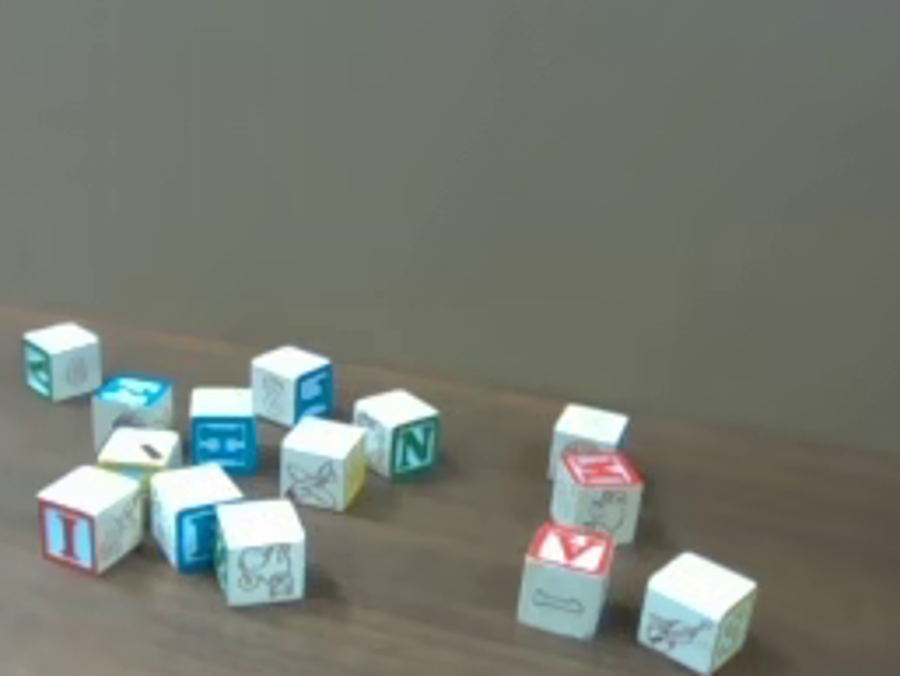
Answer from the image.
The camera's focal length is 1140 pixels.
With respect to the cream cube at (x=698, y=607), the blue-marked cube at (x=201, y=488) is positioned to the left in the frame.
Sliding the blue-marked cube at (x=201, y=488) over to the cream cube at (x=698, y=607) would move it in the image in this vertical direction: down.
